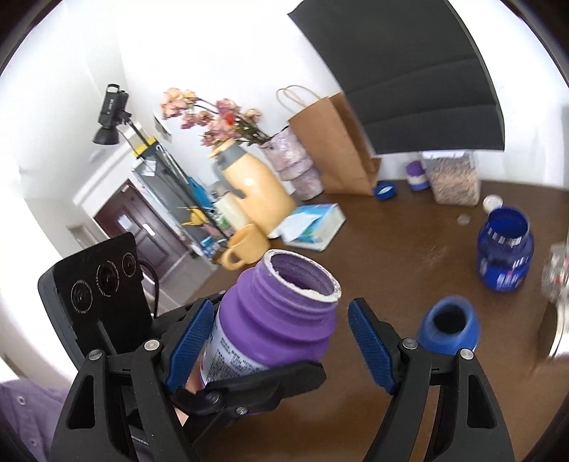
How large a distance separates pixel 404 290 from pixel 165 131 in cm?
221.7

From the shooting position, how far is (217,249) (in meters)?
2.731

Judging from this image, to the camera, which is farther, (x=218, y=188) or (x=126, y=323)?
(x=218, y=188)

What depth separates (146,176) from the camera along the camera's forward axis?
90.95 inches

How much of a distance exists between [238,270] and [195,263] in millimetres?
3376

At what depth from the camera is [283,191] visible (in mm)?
609

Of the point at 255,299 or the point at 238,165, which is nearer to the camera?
the point at 255,299

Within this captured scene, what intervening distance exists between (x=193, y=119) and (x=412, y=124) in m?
0.577

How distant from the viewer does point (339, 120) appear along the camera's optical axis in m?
0.425

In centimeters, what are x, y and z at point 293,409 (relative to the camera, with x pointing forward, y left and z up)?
(23.1, -1.6, -22.6)

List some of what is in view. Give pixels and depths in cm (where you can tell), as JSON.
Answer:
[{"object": "yellow mug", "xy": [245, 249], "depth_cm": 59.1}, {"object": "larger blue jar", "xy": [505, 249]}, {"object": "shiny tumbler", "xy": [558, 331]}, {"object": "yellow flask", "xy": [253, 192], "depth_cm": 56.6}, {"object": "small open blue bottle", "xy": [448, 331]}]

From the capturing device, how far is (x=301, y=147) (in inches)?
24.19

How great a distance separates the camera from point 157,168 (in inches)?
92.84

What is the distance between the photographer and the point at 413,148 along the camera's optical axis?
0.283 meters

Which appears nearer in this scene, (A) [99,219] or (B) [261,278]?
(B) [261,278]

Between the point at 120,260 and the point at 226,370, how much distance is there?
10.4 centimetres

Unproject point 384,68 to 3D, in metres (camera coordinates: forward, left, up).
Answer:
(0.212, -0.147, 0.247)

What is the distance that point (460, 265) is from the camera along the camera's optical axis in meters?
0.233
